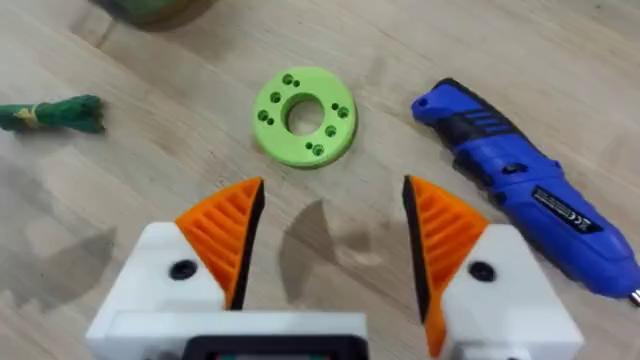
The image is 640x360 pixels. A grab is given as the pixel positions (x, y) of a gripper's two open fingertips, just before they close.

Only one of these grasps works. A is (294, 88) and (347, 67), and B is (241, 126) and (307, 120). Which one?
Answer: B

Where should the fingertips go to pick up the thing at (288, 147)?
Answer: [[309, 119], [361, 94]]

